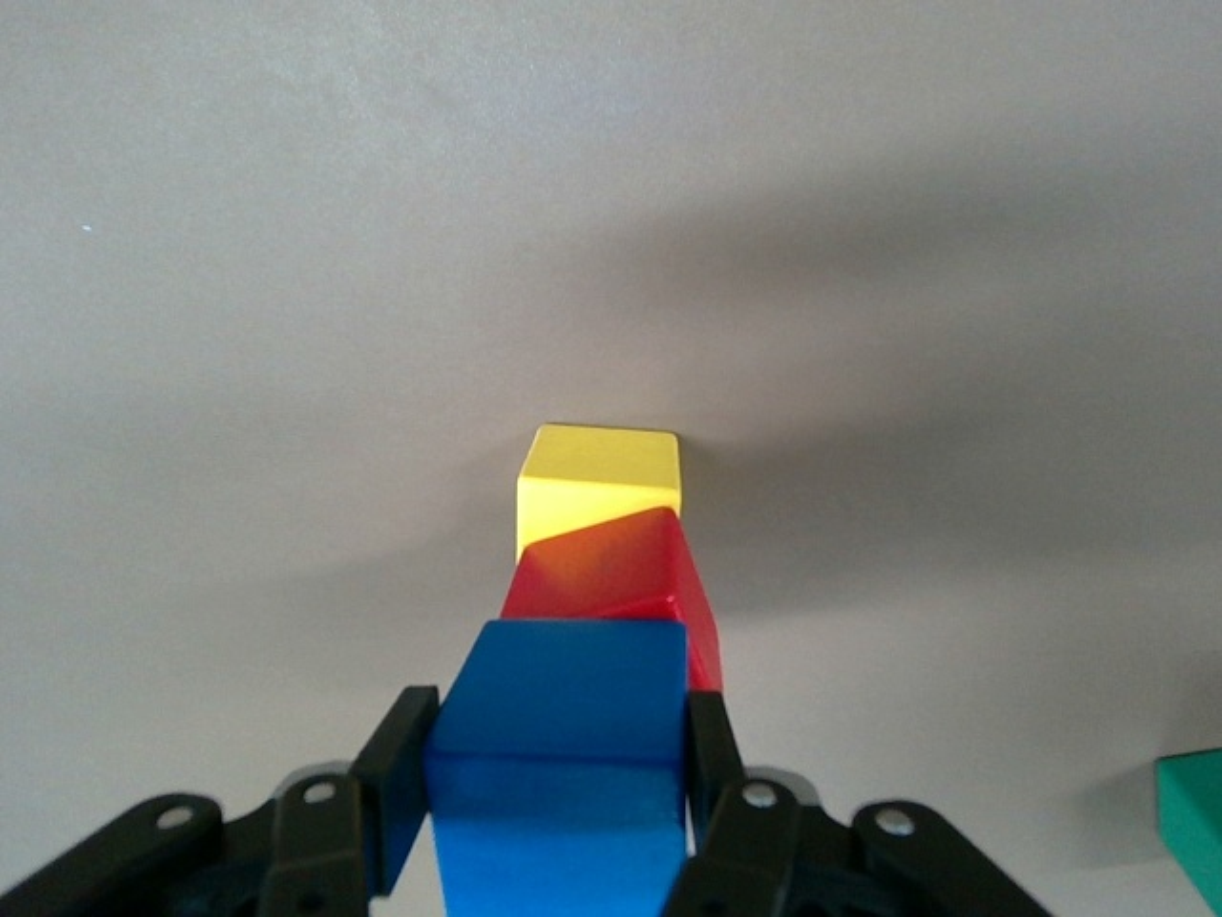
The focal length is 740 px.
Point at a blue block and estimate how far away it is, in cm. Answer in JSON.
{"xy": [560, 736], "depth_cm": 13.9}
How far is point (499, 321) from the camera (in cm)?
25.0
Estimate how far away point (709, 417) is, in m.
0.260
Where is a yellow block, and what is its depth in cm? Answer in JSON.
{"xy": [600, 484], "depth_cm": 21.9}
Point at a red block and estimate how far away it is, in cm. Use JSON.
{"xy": [621, 593], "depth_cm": 18.4}
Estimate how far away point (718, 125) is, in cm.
22.2
